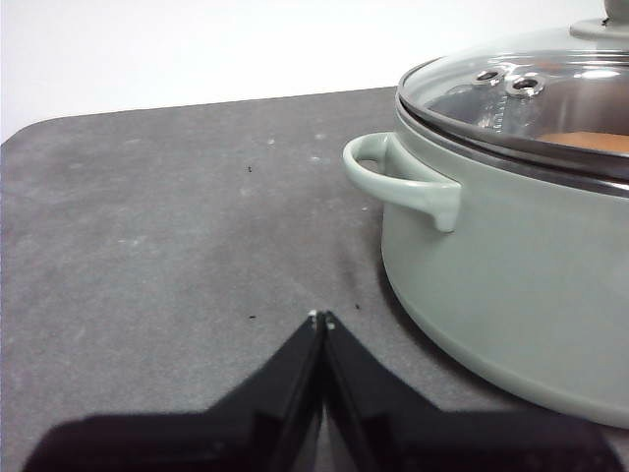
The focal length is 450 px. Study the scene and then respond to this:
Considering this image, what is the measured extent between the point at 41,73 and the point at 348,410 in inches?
30.48

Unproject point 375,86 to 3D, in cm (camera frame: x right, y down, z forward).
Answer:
(9.2, -25.8, 76.5)

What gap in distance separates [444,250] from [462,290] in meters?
0.021

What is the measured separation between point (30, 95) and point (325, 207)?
1.789ft

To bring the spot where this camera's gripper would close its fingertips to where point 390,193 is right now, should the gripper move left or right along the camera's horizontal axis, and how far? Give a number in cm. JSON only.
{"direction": "right", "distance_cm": 3.1}

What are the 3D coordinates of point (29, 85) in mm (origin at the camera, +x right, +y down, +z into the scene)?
(-439, -228, 673)

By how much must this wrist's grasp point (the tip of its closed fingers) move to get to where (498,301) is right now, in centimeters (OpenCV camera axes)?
(7.9, 0.2, 6.8)

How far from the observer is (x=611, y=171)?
152mm

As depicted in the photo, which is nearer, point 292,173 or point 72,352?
point 72,352

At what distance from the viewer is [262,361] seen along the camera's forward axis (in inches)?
10.79

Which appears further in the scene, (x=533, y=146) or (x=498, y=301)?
(x=498, y=301)

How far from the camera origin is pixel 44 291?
33.9cm

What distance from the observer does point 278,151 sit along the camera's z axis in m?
0.549

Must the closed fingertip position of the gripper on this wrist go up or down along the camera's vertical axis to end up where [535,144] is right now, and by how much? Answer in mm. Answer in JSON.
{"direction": "up", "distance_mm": 61}

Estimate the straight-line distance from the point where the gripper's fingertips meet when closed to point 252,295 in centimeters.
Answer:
20.0

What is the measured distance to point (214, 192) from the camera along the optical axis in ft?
1.523

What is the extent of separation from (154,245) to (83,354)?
12.2 cm

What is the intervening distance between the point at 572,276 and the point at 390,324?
5.48 inches

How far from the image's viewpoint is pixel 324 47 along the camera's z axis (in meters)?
0.718

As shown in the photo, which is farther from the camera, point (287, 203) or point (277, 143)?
point (277, 143)

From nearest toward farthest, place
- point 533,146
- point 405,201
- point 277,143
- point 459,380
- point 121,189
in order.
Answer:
point 533,146 → point 405,201 → point 459,380 → point 121,189 → point 277,143

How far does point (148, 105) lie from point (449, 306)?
0.647m

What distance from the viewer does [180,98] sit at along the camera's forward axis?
0.720 m

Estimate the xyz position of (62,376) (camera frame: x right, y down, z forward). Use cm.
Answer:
(-15.7, 8.4, 27.1)

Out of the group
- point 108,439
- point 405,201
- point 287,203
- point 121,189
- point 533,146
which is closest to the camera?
point 108,439

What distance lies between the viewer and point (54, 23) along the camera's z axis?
2.103 feet

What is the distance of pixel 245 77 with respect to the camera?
28.35 inches
